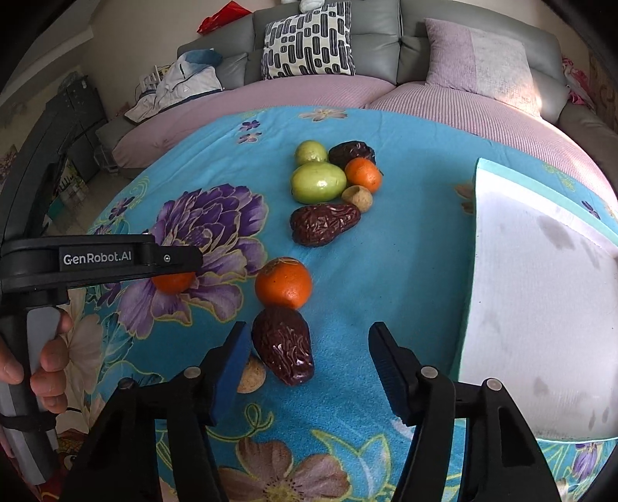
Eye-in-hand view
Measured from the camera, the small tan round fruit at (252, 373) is 113 mm away.
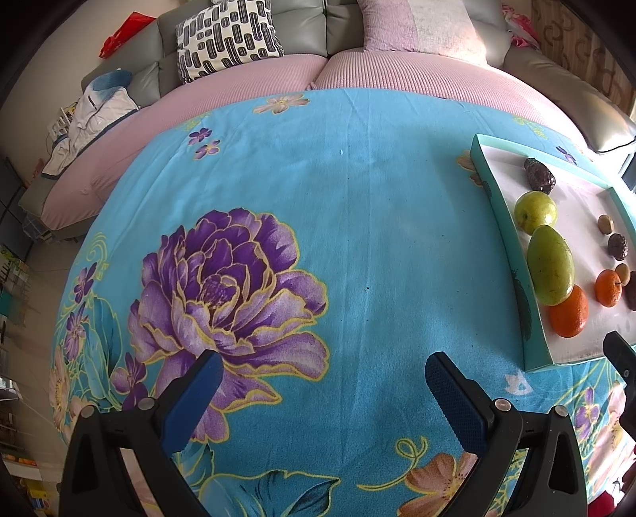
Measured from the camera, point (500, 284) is 145 mm away.
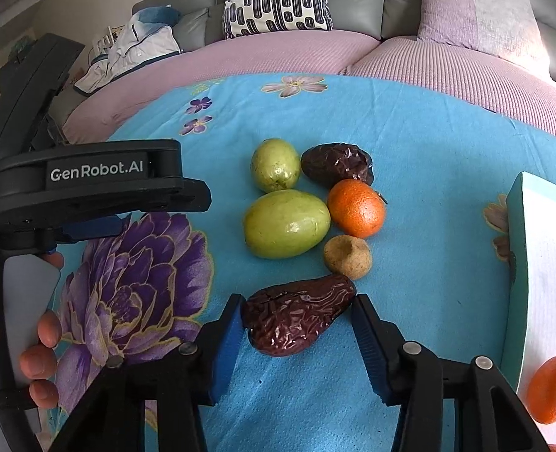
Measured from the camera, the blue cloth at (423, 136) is 196 mm away.
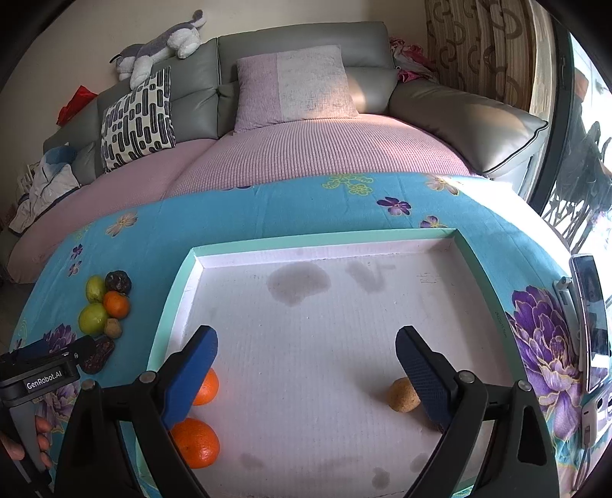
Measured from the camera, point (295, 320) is 196 mm away.
